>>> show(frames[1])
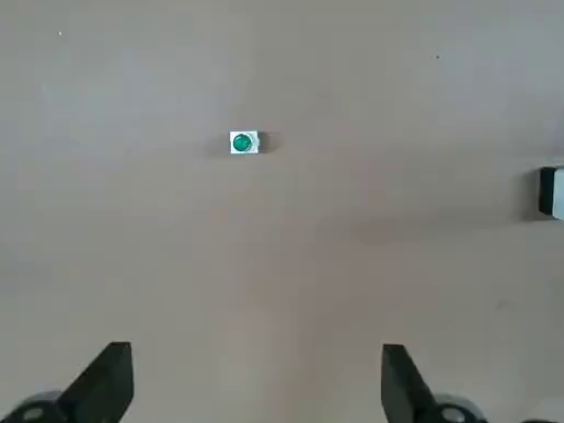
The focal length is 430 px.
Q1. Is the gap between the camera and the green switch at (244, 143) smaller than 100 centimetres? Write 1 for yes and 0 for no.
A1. 1

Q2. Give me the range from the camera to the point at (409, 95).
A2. I'd say 60.9 centimetres.

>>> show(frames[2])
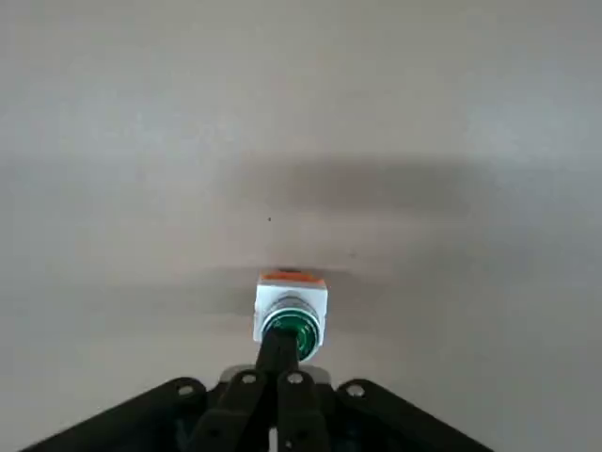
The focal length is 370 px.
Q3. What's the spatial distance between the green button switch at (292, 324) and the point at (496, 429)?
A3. Somewhere around 19.3 centimetres.

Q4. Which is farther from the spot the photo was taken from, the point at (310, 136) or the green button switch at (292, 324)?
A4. I think the point at (310, 136).

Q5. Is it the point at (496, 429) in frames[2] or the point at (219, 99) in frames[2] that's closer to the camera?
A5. The point at (219, 99) in frames[2] sits closer.

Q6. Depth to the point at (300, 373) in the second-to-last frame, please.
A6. 69.2 centimetres.

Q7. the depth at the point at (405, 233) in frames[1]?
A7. Roughly 64.8 centimetres.

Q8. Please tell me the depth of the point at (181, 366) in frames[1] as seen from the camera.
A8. It's 69.1 centimetres away.

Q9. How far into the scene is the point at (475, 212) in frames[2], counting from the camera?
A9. About 22.5 centimetres.

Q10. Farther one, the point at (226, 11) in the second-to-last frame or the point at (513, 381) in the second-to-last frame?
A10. I think the point at (513, 381) in the second-to-last frame.

